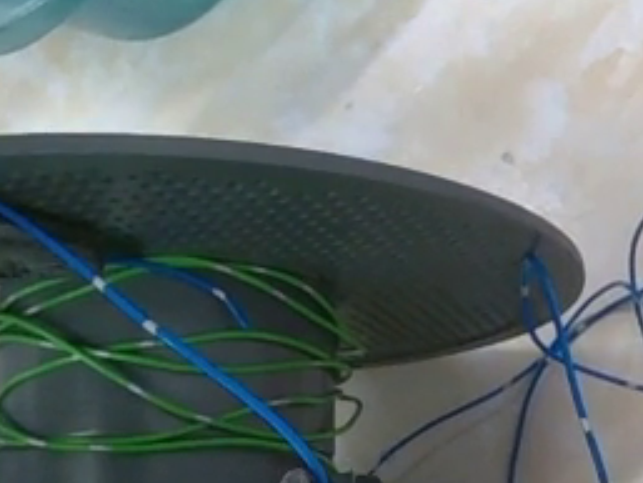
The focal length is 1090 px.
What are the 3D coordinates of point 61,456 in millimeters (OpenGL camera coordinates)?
(-52, -43, -216)

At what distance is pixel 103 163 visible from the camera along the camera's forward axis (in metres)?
0.18

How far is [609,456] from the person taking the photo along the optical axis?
300 mm

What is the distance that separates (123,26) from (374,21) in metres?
0.10

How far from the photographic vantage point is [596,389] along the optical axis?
0.31m

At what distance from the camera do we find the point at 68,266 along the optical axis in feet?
0.70

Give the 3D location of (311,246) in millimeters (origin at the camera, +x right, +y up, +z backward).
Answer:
(-2, -1, -217)

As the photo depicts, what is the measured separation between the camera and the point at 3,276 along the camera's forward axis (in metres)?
0.22

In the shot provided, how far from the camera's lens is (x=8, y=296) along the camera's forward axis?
0.22m

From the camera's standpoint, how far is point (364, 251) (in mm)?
219

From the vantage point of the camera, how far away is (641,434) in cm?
29.7

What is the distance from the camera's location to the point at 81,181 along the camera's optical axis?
187 millimetres

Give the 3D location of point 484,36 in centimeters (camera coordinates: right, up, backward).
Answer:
(5.3, 6.5, -35.4)
